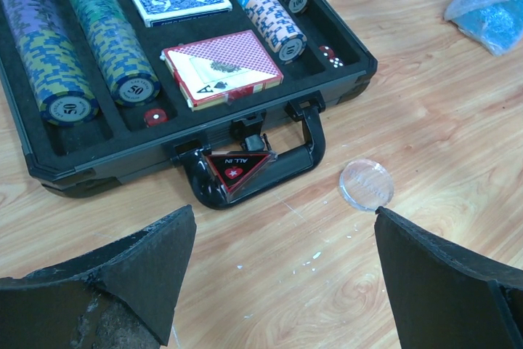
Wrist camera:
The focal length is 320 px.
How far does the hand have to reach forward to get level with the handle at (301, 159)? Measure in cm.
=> Estimated 12 centimetres.
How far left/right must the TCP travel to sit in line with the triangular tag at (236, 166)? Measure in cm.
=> Maybe 4 centimetres to the left.
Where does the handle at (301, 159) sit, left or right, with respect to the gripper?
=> That's right.
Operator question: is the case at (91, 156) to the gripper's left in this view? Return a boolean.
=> true
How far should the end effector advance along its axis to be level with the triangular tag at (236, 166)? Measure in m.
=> Still 0.10 metres.
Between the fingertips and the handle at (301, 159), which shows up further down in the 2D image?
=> In the 2D image, the fingertips appear further down.
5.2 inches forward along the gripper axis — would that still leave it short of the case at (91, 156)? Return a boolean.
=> false
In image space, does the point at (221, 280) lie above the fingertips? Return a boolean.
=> False.
